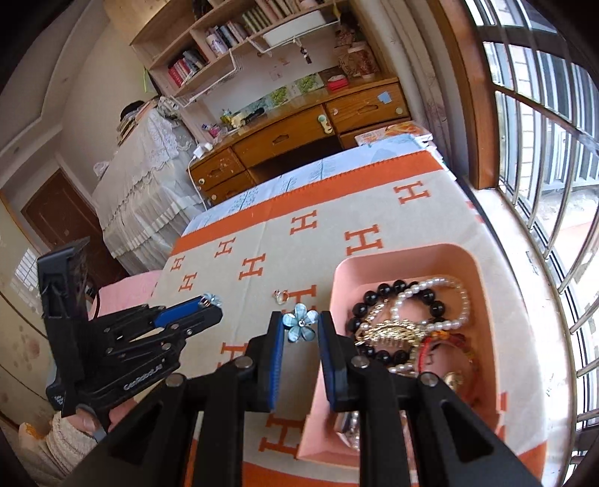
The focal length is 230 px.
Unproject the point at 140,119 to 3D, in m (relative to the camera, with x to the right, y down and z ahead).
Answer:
(-1.078, -0.931, 1.045)

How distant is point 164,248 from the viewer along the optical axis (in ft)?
4.994

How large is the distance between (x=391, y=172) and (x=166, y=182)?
1.314 metres

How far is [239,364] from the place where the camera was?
3.05 inches

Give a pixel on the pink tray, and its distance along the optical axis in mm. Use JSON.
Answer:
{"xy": [339, 274], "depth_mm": 211}

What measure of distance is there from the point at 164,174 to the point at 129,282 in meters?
0.686

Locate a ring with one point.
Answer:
(279, 295)

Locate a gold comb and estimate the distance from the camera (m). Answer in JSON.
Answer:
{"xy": [393, 332], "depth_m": 0.179}

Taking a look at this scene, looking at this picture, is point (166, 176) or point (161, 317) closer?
point (161, 317)

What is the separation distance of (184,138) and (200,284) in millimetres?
1281

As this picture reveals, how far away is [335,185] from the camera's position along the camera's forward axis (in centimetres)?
39.5

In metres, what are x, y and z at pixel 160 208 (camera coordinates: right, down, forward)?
(-0.909, -0.319, 1.265)

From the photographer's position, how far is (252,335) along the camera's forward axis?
0.874 ft

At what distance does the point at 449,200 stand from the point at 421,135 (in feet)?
1.593

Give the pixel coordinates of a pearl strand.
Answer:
(455, 295)

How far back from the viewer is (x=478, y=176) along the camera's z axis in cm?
61.2

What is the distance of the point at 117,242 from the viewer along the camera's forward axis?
1678 millimetres

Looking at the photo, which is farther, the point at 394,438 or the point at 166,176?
the point at 166,176

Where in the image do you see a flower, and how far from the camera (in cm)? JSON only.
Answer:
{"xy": [299, 321], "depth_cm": 12.4}

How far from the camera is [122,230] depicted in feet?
4.950

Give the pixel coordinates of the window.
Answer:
(543, 112)

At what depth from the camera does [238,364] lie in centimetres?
7.8

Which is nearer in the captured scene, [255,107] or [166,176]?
[166,176]
